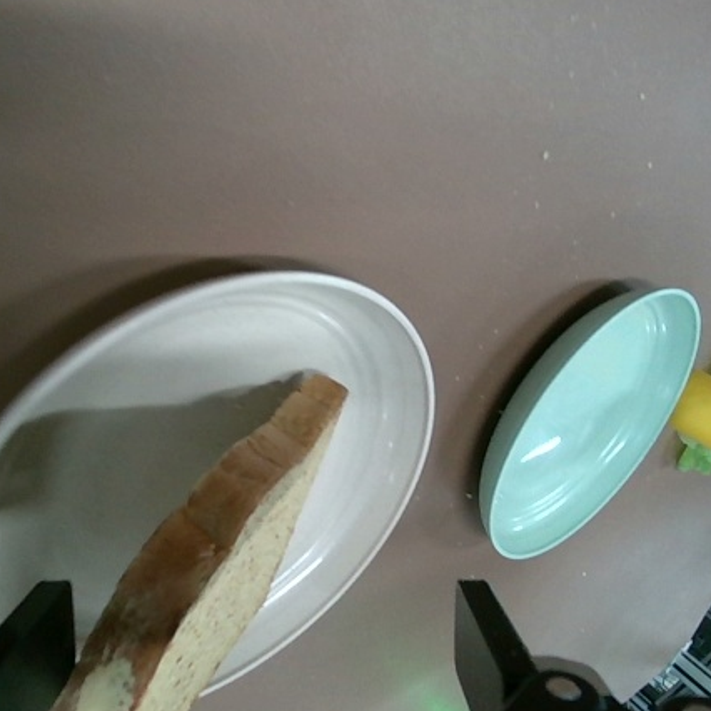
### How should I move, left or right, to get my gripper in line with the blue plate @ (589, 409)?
Pretty sure it's right.

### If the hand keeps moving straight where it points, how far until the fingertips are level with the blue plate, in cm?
The blue plate: 27.0 centimeters.

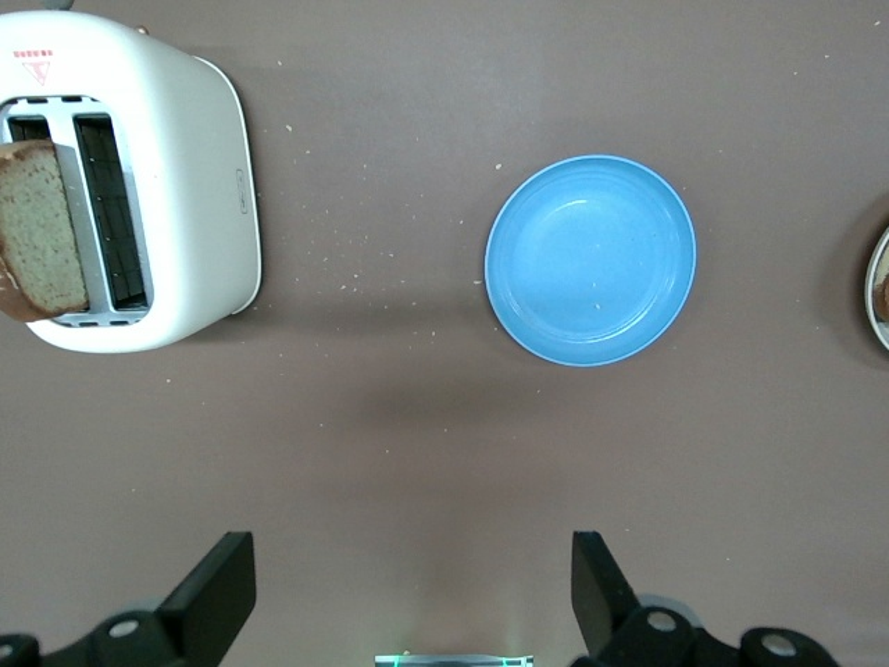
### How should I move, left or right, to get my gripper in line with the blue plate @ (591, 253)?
Pretty sure it's right.

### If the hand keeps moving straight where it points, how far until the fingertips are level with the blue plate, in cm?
The blue plate: 36.6 centimeters.

